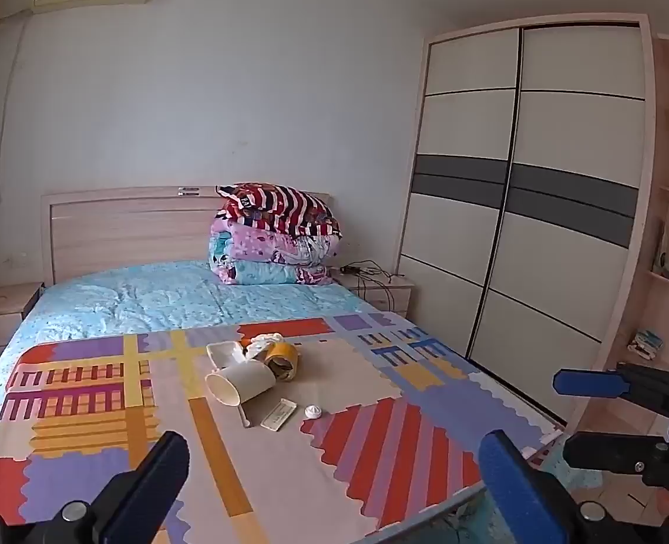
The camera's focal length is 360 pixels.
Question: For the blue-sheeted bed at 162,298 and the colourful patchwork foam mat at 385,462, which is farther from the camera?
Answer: The blue-sheeted bed

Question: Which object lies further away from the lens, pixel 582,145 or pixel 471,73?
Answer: Pixel 471,73

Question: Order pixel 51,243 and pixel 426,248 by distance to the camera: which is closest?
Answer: Pixel 51,243

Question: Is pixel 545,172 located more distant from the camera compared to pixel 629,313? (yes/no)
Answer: Yes

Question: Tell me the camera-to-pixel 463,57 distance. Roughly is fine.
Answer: 2.1 metres

